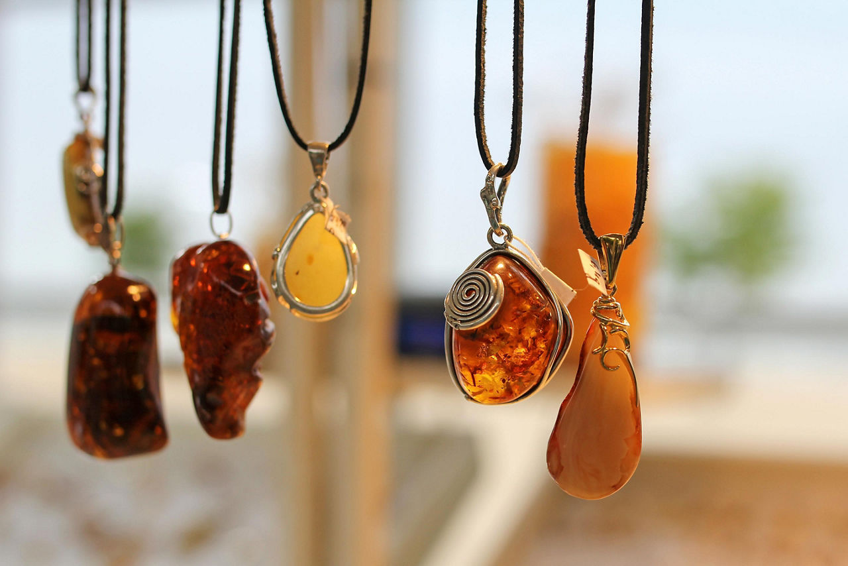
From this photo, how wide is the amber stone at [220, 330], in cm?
approx. 2 centimetres
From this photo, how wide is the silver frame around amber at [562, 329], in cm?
approx. 3 centimetres
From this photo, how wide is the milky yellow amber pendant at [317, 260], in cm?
approx. 2 centimetres
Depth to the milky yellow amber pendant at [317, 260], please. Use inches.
approx. 11 inches
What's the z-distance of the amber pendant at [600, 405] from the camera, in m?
approx. 0.27 metres
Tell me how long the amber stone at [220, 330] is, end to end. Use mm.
approx. 48 millimetres
